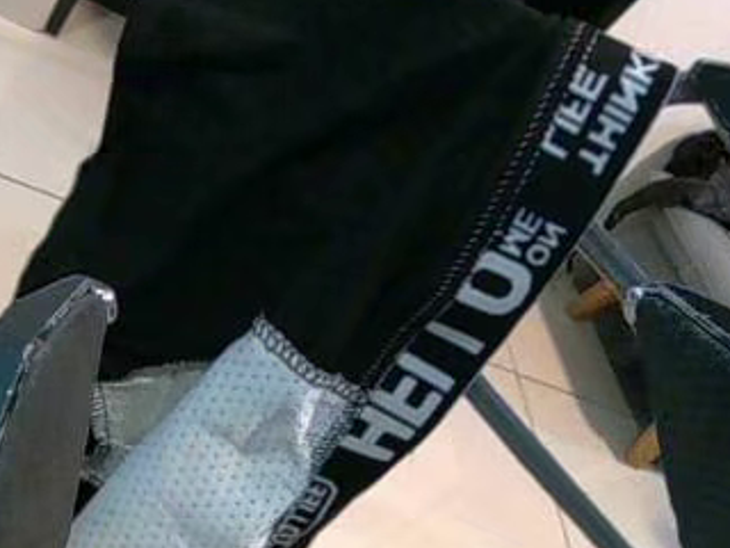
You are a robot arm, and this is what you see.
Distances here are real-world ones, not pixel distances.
distance the spot at (x=28, y=476) to the spot at (x=270, y=133): 21 centimeters
distance the spot at (x=39, y=418) to the spot at (x=642, y=119): 20 centimeters
distance the spot at (x=12, y=355) to the spot at (x=142, y=30): 23 centimeters
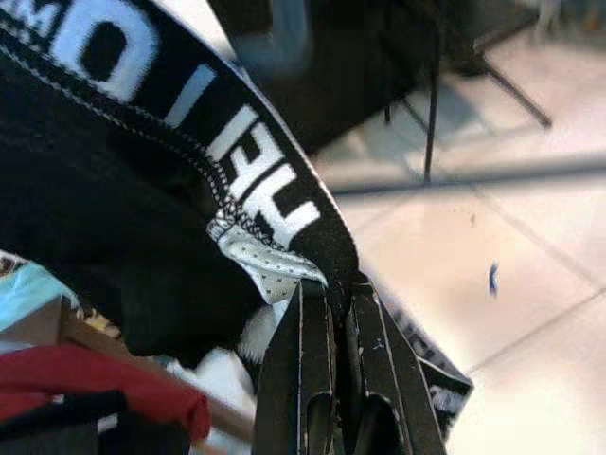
distance the spot at (x=15, y=121) to the spot at (x=330, y=415): 11 centimeters
distance the spot at (x=365, y=336) to the spot at (x=246, y=327): 8 centimeters
distance the spot at (x=585, y=339) to the spot at (x=410, y=386): 97 centimeters
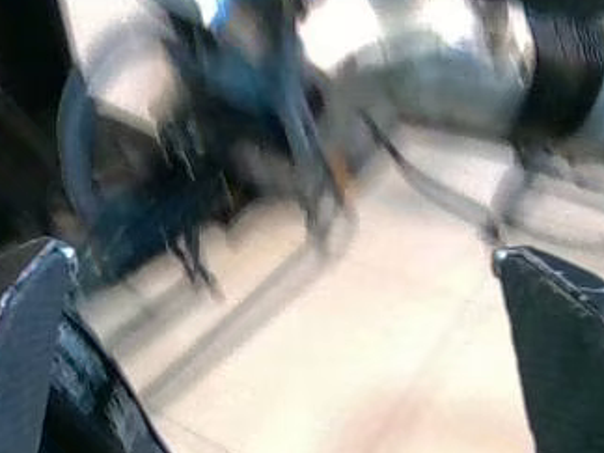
distance the spot at (x=562, y=422) to the spot at (x=27, y=323): 7 centimeters
distance the spot at (x=41, y=383) to the spot at (x=461, y=21): 28 centimeters
distance the spot at (x=494, y=125) to the spot at (x=517, y=258): 25 centimeters
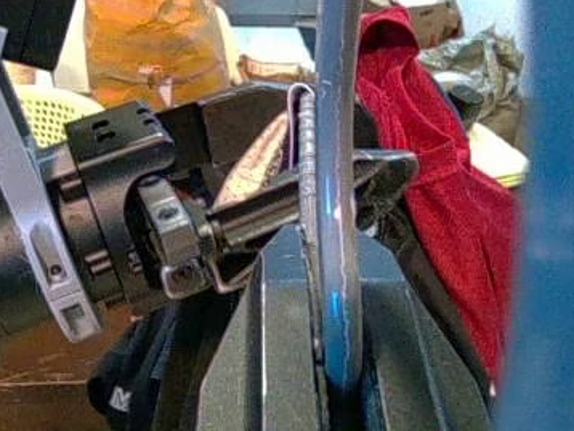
distance the spot at (x=103, y=37) to the spot at (x=42, y=255): 64 centimeters
distance the spot at (x=472, y=276) to the spot at (x=247, y=430): 45 centimeters
distance the spot at (x=202, y=4) to the spot at (x=485, y=322): 53 centimeters
